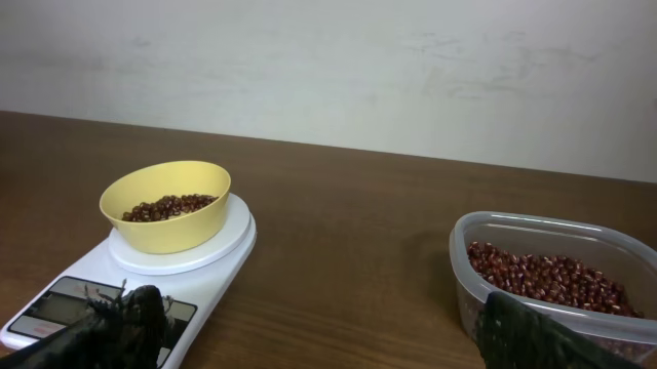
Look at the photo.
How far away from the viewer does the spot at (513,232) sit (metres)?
0.312m.
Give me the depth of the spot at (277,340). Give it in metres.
0.278m.
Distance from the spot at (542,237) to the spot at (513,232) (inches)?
1.0in.
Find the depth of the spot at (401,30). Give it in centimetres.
52.6cm.
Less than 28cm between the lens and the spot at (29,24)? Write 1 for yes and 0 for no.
0
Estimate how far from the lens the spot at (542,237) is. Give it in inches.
12.1in.
